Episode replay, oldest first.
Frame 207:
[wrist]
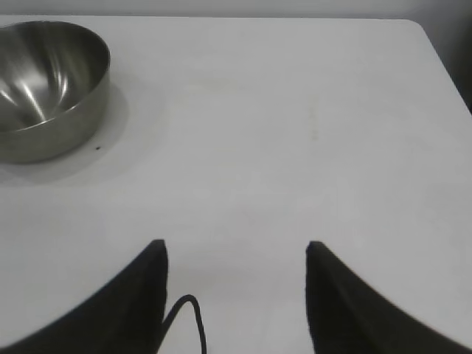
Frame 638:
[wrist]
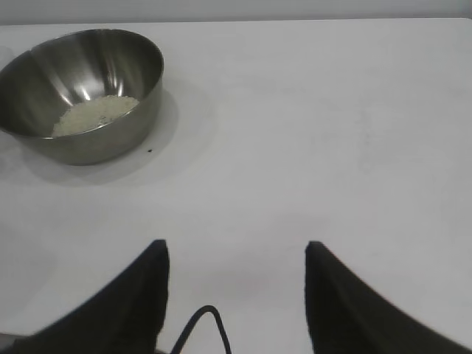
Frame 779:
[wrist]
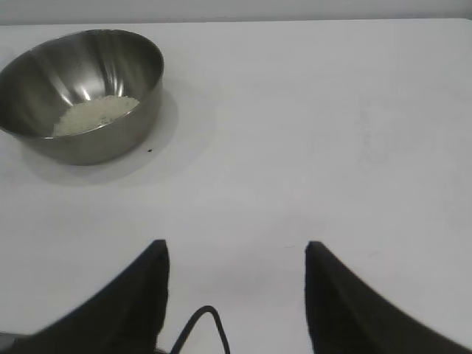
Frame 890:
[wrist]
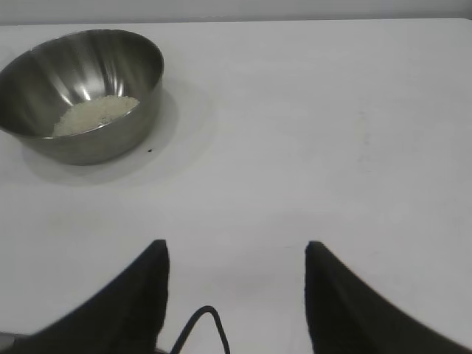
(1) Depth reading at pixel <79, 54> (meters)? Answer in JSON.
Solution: {"estimate_m": 0.476}
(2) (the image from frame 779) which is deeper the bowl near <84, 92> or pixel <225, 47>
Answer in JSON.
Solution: {"estimate": "pixel <225, 47>"}
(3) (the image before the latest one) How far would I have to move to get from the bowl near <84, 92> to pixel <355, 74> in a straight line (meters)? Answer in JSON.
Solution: {"estimate_m": 0.358}
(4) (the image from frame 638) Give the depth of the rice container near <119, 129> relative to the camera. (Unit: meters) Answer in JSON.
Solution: {"estimate_m": 0.374}
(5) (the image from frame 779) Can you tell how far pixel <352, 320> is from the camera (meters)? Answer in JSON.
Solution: {"estimate_m": 0.081}
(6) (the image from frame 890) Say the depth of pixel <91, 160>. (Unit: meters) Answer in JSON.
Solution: {"estimate_m": 0.411}
